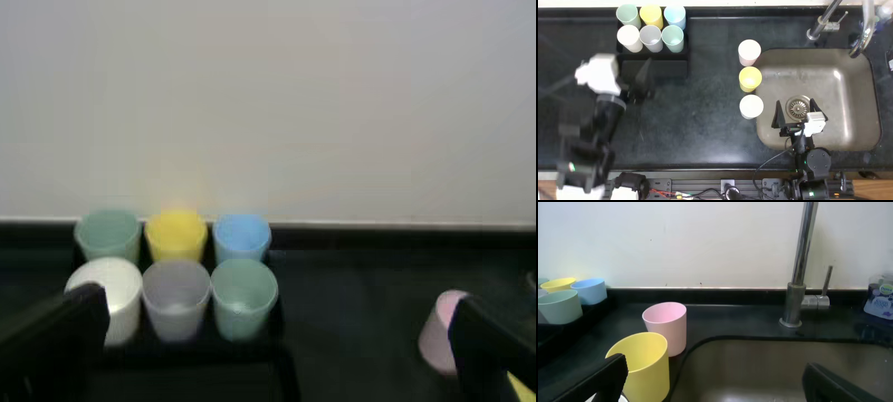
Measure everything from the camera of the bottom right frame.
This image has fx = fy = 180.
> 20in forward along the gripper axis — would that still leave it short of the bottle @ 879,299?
no
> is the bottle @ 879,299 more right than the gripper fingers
yes
